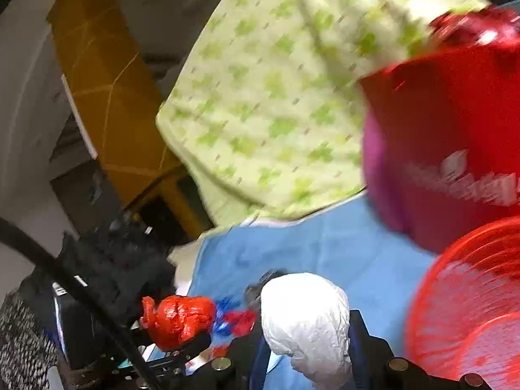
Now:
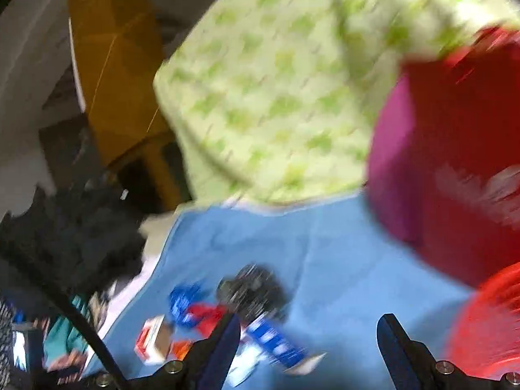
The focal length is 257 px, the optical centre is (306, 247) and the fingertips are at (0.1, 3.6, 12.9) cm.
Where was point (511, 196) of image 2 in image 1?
[461, 176]
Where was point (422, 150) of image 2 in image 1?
[391, 151]
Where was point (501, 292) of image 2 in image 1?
[466, 258]
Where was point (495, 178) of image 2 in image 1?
[446, 164]
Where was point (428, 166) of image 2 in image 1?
[398, 165]
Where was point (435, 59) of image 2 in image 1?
[377, 70]
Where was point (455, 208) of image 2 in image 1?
[429, 194]
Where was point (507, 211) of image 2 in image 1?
[464, 188]
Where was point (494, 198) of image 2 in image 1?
[449, 180]
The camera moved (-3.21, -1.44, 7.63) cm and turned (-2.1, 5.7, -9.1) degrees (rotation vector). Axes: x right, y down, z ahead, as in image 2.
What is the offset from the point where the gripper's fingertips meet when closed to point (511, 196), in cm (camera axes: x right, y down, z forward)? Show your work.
In image 1: (461, 176)
Lens distortion: too large to triangulate
Depth ≈ 18.6 cm
Right of the camera ≈ 19.8 cm
Down from the camera ≈ -4.9 cm
From the fingertips = (right, down, depth) − fingertips = (19.8, -4.9, 18.6) − (0.1, 3.6, 12.9) = (19.7, -8.5, 5.7) cm
Would closing now pinch that exact spot? no
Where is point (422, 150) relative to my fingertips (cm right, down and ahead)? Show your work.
In image 1: (391, 151)
Lens distortion: too large to triangulate
Depth ≈ 28.3 cm
Right of the camera ≈ 14.6 cm
Down from the camera ≈ -12.1 cm
From the fingertips = (right, down, depth) − fingertips = (14.6, -12.1, 28.3) − (0.1, 3.6, 12.9) = (14.5, -15.7, 15.4) cm
Would closing now pinch that exact spot? no
